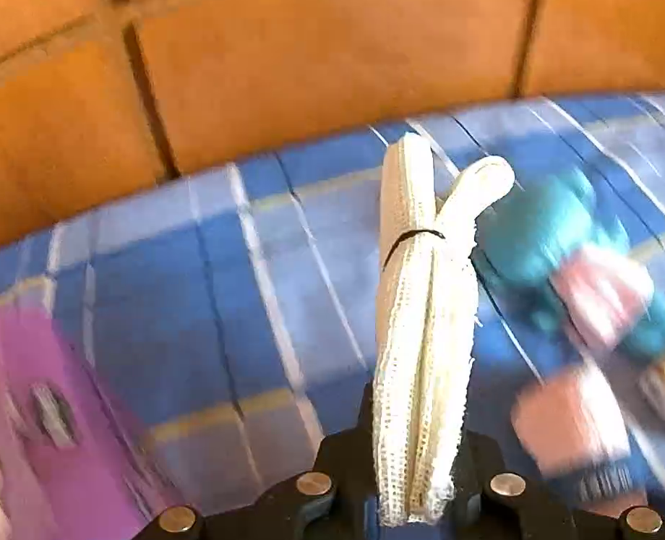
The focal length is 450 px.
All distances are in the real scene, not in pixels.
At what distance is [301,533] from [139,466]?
19.8 centimetres

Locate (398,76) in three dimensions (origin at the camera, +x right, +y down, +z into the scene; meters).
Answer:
(0.058, -0.186, 0.395)

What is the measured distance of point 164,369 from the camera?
0.258 meters

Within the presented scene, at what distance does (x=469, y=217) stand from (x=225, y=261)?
9.01 inches

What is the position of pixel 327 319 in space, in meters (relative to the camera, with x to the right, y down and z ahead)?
(-0.004, 0.031, 0.275)

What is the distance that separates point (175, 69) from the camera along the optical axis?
0.322 m

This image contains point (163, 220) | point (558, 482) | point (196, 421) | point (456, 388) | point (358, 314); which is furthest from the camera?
point (163, 220)

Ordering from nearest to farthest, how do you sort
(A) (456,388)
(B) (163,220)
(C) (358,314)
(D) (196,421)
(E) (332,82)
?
(A) (456,388) < (D) (196,421) < (C) (358,314) < (B) (163,220) < (E) (332,82)

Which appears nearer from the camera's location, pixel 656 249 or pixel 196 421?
pixel 196 421

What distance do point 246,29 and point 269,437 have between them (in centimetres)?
29.7

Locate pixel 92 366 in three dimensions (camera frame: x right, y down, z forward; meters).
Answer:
(-0.162, 0.061, 0.261)

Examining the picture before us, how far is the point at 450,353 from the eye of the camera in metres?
0.088

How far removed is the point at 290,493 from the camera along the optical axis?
7.6 cm

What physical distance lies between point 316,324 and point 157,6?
26.4cm

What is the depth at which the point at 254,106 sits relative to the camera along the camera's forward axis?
37.3cm

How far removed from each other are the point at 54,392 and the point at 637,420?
37.3cm

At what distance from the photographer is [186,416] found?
238 mm

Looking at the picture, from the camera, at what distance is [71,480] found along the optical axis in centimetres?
21.0

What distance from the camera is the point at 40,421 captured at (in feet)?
0.766

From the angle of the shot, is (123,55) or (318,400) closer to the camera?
(318,400)

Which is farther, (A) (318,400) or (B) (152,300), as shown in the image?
(B) (152,300)

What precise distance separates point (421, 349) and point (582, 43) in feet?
1.676

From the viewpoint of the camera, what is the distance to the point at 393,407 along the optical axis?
3.28 inches
